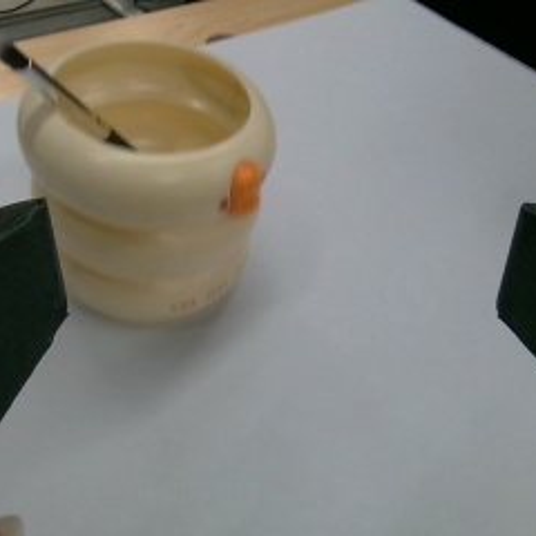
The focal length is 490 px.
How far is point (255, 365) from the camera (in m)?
0.235
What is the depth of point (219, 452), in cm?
20.6
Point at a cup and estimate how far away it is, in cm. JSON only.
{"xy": [150, 188], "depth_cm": 16.7}
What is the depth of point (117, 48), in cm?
20.9
